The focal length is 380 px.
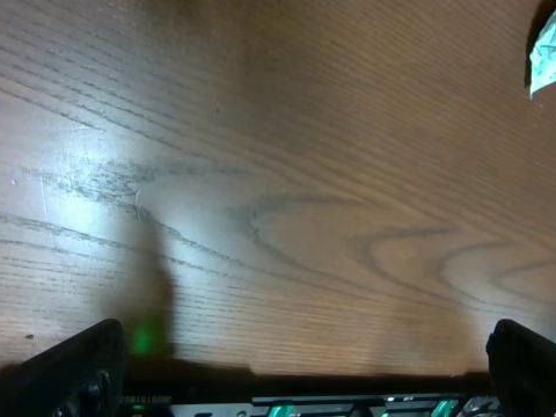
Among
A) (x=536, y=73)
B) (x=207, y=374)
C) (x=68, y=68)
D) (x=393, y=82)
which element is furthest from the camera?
(x=207, y=374)

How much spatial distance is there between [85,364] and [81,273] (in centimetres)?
20.7

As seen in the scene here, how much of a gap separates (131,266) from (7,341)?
100mm

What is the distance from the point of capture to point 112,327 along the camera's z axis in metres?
0.095

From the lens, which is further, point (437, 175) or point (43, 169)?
point (437, 175)

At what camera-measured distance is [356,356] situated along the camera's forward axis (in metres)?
0.401

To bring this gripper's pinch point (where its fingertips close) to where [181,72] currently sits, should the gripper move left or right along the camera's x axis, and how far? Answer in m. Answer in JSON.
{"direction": "left", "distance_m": 0.062}

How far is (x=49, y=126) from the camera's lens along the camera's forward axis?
0.720 feet

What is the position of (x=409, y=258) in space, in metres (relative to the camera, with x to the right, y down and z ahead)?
(0.126, 0.048, 0.353)

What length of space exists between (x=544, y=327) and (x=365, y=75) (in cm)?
46.8

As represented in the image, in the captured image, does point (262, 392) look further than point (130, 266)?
Yes

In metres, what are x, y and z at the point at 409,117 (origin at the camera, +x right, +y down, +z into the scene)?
(0.100, -0.069, 0.280)

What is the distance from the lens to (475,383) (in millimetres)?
514

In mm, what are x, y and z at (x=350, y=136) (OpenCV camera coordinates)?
(53, -53, 274)

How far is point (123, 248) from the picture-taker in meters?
0.268

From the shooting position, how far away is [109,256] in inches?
10.53

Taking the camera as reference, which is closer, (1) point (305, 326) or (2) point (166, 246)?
(2) point (166, 246)

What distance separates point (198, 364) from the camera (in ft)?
1.116

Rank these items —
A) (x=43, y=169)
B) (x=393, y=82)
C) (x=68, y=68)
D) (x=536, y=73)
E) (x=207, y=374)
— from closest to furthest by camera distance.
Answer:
(x=68, y=68) < (x=43, y=169) < (x=393, y=82) < (x=536, y=73) < (x=207, y=374)

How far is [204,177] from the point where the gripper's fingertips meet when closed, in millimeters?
182

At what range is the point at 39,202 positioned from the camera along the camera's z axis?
0.780ft

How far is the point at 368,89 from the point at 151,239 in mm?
186

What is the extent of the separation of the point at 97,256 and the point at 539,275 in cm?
47.2

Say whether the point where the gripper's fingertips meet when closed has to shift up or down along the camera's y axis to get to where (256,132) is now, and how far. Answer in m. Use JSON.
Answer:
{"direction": "up", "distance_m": 0.085}

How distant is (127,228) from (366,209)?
182 millimetres

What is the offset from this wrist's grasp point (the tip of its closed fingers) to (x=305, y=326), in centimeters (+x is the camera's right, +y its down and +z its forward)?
(2.1, 7.8, 26.1)

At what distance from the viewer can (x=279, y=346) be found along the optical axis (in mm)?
360
